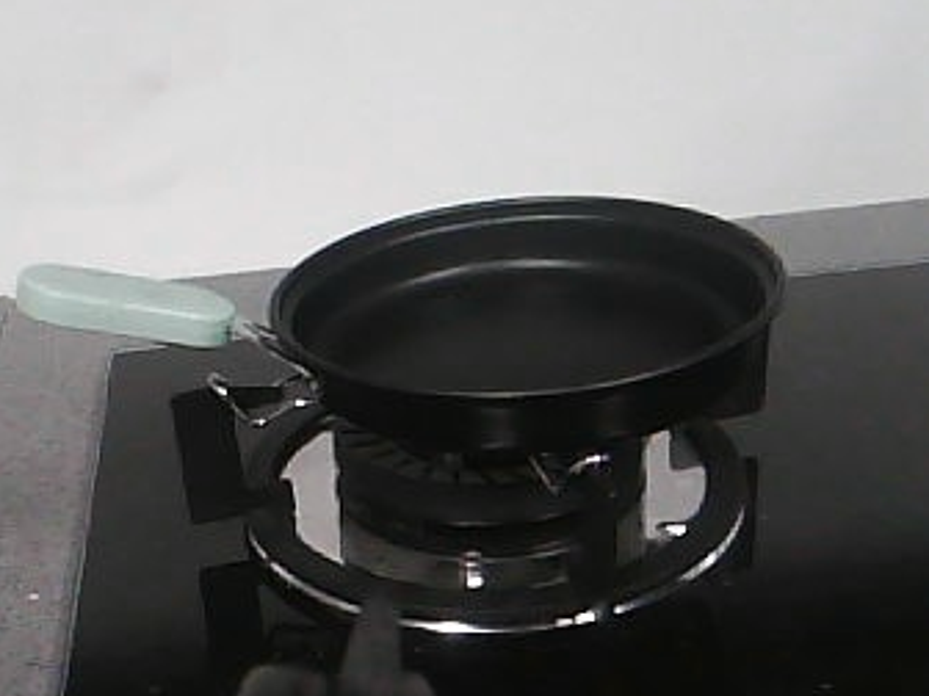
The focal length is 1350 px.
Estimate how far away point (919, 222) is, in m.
0.724
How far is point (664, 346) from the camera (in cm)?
46.3
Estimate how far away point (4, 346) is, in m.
0.672
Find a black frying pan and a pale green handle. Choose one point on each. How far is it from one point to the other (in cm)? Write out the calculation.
Black frying pan: pixel (535, 324), depth ≈ 49.8 cm
Pale green handle: pixel (62, 296), depth ≈ 38.9 cm
Offset across the image ≈ 15.1 cm
Depth offset = 49.8 - 38.9 = 10.9 cm
Total distance = √(offset across the image² + depth offset²) = √(15.1² + 10.9²) = 18.6 cm
